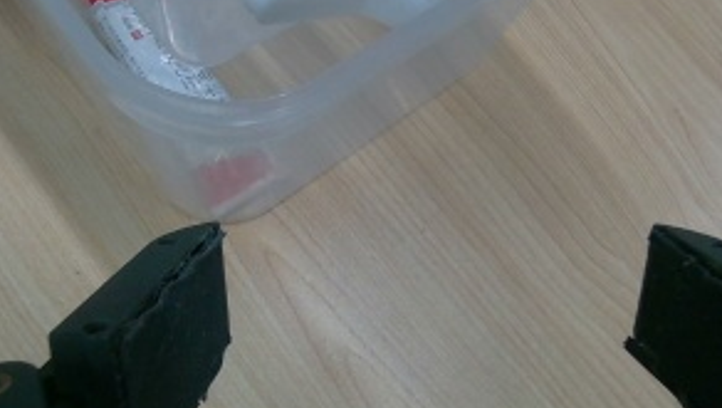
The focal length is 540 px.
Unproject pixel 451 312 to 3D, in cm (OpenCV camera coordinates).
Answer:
(3.9, 4.6, 22.7)

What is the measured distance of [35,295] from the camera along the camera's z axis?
0.629 feet

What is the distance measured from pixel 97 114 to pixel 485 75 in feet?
0.58

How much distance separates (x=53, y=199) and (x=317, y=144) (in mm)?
101

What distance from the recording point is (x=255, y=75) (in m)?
0.24

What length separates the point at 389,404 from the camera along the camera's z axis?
20.8 cm

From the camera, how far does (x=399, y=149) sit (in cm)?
24.5

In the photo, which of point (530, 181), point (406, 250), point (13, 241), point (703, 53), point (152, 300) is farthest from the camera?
point (703, 53)

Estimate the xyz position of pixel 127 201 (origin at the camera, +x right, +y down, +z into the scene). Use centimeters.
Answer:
(-8.9, -0.1, 21.0)

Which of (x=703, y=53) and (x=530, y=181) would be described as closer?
(x=530, y=181)

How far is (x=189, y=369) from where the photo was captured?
8.2 cm

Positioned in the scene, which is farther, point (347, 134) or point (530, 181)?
point (530, 181)

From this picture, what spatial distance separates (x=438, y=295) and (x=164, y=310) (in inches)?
6.54

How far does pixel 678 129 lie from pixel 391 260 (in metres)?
0.18

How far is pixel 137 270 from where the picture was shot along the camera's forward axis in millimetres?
81

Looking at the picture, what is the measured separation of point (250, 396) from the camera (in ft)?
0.65

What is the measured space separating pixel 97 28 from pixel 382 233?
0.450 feet

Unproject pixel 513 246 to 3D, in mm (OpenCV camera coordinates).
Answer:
(70, 19, 244)

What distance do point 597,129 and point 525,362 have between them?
0.13 m

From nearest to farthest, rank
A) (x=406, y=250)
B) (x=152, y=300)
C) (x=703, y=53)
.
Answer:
(x=152, y=300), (x=406, y=250), (x=703, y=53)

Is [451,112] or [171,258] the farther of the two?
[451,112]

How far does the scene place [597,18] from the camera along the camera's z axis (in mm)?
300

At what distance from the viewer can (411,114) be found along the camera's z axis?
9.96 inches
